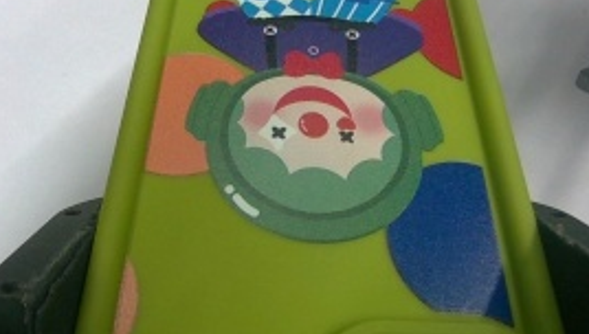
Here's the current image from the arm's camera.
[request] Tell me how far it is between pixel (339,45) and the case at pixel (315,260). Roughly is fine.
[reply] 0.05 meters.
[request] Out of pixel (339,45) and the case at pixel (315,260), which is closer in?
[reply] The case at pixel (315,260).
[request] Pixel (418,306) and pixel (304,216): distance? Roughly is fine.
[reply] 0.02 meters.
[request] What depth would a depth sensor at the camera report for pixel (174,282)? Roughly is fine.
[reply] 0.07 meters.
